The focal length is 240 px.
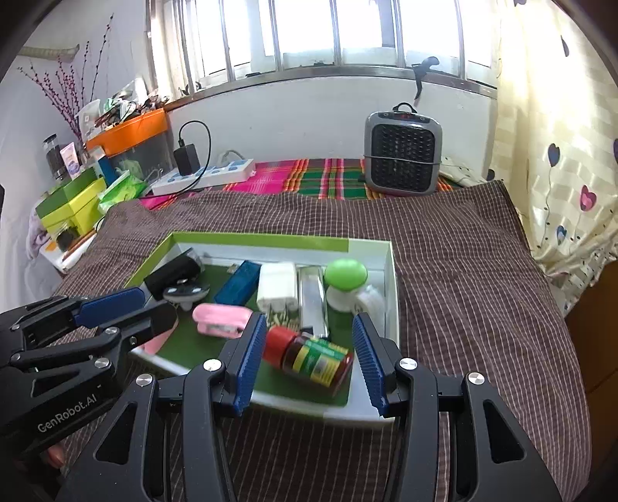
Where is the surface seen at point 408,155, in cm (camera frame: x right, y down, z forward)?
(14.5, -14.9, 29.4)

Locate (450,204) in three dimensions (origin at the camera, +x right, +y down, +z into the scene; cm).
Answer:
(20.7, -7.9, 29.4)

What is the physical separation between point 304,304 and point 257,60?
2.107ft

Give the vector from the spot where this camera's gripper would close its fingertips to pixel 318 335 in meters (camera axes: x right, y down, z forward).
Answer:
(0.007, 0.018, 0.035)

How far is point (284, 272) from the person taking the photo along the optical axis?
199 millimetres

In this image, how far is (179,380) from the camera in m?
0.070

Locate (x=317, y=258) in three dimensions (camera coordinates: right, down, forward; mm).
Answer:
(9, -1, 223)

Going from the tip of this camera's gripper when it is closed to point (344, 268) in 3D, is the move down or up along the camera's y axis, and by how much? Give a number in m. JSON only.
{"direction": "up", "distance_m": 0.030}

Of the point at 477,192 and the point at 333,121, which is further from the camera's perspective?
the point at 333,121

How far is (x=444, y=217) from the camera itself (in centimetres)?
26.3

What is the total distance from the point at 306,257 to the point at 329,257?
0.071 feet

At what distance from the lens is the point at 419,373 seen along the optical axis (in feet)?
0.225

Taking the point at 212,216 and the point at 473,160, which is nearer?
the point at 212,216

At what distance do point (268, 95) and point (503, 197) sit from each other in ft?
1.744

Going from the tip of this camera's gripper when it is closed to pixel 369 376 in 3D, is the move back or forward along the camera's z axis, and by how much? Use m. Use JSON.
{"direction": "back", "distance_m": 0.050}

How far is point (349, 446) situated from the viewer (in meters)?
0.114

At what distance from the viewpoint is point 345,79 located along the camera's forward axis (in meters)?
0.401

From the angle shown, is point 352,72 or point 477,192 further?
point 352,72

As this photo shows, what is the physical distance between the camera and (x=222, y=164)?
0.462m

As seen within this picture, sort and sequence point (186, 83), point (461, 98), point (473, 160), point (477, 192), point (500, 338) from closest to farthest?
point (500, 338)
point (477, 192)
point (461, 98)
point (473, 160)
point (186, 83)

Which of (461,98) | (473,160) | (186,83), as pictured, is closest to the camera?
(461,98)

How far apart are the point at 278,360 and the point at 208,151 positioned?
652 mm

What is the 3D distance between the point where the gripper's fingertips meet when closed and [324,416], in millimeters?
52

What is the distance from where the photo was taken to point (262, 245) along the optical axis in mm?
226

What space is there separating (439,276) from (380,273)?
6.4 cm

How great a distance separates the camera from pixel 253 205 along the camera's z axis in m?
0.317

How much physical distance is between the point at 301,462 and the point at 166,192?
557mm
